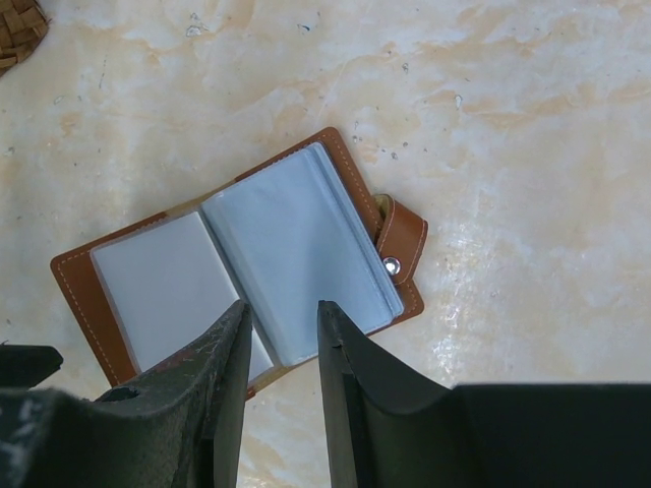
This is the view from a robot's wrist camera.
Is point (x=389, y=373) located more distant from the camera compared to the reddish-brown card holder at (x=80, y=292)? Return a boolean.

false

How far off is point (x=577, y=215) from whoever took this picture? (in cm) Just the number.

21.7

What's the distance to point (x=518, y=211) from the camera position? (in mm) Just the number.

219

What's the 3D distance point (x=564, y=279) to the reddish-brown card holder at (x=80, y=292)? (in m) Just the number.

0.229

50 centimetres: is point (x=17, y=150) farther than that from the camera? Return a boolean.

false

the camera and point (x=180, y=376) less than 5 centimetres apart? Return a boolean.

false

